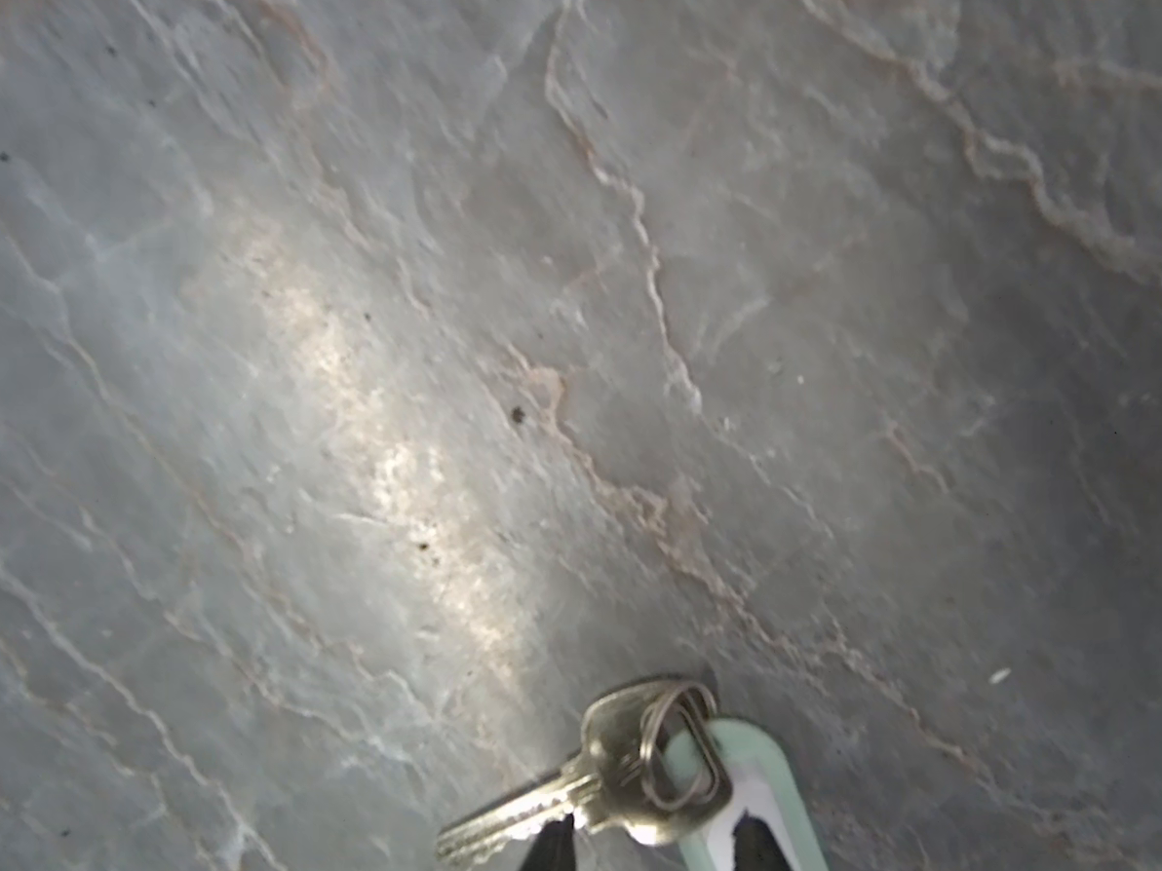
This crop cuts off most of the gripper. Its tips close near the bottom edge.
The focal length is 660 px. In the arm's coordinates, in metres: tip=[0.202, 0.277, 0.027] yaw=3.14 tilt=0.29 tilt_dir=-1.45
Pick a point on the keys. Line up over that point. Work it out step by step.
Keys: at (597, 780)
Going straight down, the gripper lands at: (645, 794)
Error right in the image ~ -0.009 m
Error up in the image ~ 0.001 m
Image right, in the arm's axes = (cos(yaw), sin(yaw)) = (cos(3.14), sin(3.14)) = (-1.000, 0.002)
Image up, in the arm's axes = (-sin(yaw), cos(yaw)) = (-0.002, -1.000)
Move = error right * image right + error up * image up = -0.009 * (-1.000, 0.002) + 0.001 * (-0.002, -1.000) = (0.009, -0.001) m
Target = tip + move = (0.202, 0.277) + (0.009, -0.001) = (0.211, 0.276) m
Distance to move = sqrt(0.009**2 + (-0.001)**2) = 0.009 m
Lined up already (within 0.02 m)? 0.009 < 0.02, so yes
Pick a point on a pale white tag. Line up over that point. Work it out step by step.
Pale white tag: at (780, 834)
Going straight down, the gripper lands at: (645, 794)
Error right in the image ~ 0.022 m
Error up in the image ~ -0.008 m
Image right, in the arm's axes = (cos(yaw), sin(yaw)) = (cos(3.14), sin(3.14)) = (-1.000, 0.002)
Image up, in the arm's axes = (-sin(yaw), cos(yaw)) = (-0.002, -1.000)
Move = error right * image right + error up * image up = 0.022 * (-1.000, 0.002) + (-0.008) * (-0.002, -1.000) = (-0.022, 0.008) m
Target = tip + move = (0.202, 0.277) + (-0.022, 0.008) = (0.180, 0.285) m
Distance to move = sqrt((-0.022)**2 + 0.008**2) = 0.023 m
Lined up already (within 0.02 m)? 0.023 >= 0.02, so no
